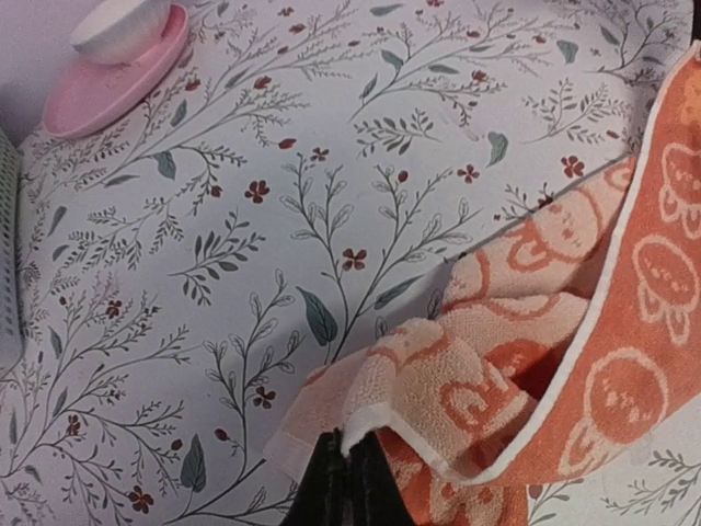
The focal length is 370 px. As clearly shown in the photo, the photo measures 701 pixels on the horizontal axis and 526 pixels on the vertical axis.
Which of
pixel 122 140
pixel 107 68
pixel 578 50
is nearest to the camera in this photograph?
pixel 578 50

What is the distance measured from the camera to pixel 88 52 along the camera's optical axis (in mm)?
271

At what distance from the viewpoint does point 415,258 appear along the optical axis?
0.633 feet

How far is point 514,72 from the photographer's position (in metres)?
0.23

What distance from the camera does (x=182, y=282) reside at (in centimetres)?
21.5

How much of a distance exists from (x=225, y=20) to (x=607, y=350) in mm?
424

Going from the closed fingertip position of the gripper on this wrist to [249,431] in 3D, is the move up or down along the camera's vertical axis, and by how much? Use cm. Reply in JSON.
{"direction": "down", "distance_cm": 3.8}

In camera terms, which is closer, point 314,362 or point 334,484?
point 334,484

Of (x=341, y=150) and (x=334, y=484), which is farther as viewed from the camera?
(x=341, y=150)

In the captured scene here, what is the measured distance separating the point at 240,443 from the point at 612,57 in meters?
0.38

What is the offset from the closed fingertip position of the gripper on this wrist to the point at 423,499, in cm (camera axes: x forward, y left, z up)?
(3.2, -3.0, -4.4)

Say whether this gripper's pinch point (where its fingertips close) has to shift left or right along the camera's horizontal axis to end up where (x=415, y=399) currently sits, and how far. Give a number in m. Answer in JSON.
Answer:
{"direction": "right", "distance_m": 0.024}

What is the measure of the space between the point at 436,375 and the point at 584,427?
7.0 centimetres

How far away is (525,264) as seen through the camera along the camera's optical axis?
17.2cm

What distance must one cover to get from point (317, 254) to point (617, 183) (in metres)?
0.18

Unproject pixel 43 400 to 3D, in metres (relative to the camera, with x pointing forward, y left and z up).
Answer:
(0.204, 0.230, -0.108)

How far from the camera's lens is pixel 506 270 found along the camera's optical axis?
17.3cm

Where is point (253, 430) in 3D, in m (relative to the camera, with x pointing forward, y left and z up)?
(0.175, 0.048, -0.089)

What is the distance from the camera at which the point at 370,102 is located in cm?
23.9

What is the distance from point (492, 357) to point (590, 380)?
4.6cm

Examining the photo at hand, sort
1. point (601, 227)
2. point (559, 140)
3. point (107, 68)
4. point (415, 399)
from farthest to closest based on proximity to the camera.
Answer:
1. point (107, 68)
2. point (559, 140)
3. point (601, 227)
4. point (415, 399)

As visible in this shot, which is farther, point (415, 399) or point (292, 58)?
point (292, 58)

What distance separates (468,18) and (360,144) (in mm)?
164

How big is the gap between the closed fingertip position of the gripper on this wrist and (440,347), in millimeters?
57

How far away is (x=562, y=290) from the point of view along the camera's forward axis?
167 millimetres

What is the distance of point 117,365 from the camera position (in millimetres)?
203

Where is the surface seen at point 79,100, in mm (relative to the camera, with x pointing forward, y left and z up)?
(326, 306, 180)
